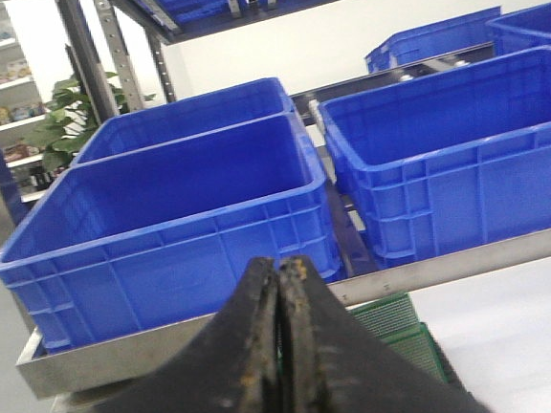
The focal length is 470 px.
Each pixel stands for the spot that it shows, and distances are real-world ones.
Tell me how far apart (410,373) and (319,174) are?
0.524 metres

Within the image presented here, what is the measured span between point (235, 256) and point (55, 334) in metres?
0.262

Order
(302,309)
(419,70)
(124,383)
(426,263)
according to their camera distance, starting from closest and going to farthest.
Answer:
(302,309) < (426,263) < (124,383) < (419,70)

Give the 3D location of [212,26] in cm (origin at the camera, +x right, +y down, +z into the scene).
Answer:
(-32.2, -92.5, 236.9)

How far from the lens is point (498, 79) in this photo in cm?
84.0

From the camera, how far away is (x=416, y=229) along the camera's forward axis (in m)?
0.611

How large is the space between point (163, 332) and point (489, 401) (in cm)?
39.3

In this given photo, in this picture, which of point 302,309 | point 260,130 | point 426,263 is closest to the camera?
point 302,309

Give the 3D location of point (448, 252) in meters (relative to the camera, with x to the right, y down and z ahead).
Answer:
(0.230, 0.061, 0.632)

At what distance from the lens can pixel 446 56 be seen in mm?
1502

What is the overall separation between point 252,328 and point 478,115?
888mm

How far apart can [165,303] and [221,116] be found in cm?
62.9

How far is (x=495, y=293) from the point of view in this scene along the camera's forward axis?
58.1 centimetres

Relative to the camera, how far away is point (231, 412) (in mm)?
56

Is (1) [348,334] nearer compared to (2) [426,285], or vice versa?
(1) [348,334]

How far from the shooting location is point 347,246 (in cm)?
69.2

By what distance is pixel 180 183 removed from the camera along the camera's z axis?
87.7 cm

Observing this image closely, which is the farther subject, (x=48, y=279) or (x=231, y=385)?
(x=48, y=279)

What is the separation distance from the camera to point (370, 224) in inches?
25.12

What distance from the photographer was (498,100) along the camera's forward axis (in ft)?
2.810

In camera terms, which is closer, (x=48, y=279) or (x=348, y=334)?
(x=348, y=334)

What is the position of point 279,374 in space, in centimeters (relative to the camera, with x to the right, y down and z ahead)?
(0.1, 3.4, 9.8)

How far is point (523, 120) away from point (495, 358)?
0.553 metres
